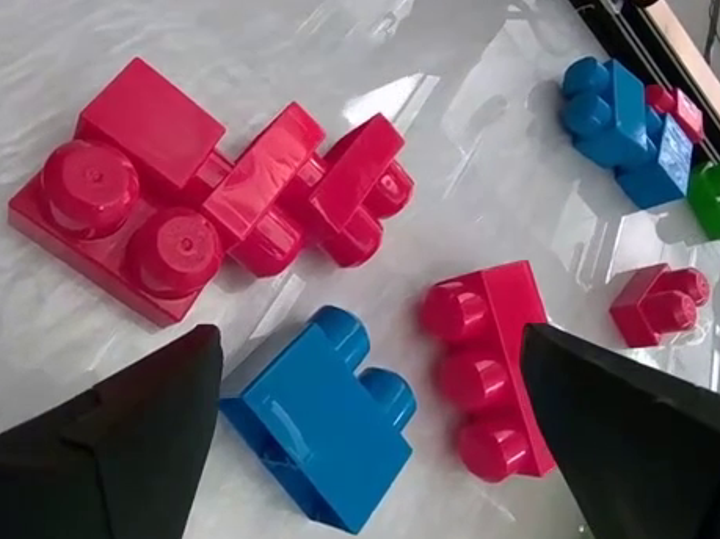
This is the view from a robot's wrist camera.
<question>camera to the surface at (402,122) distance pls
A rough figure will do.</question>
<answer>Looks like 11 inches.</answer>
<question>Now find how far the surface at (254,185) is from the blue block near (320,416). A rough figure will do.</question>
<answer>roughly 3 inches</answer>
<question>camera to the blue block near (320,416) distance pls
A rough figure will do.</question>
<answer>It's roughly 7 inches from the lens.</answer>
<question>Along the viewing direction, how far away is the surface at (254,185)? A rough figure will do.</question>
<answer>7 inches from the camera.</answer>
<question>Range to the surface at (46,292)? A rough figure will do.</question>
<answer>Roughly 6 inches.</answer>
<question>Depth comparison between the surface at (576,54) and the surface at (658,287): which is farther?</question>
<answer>The surface at (576,54).</answer>
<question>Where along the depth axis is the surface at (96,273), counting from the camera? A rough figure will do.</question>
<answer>6 inches, roughly.</answer>
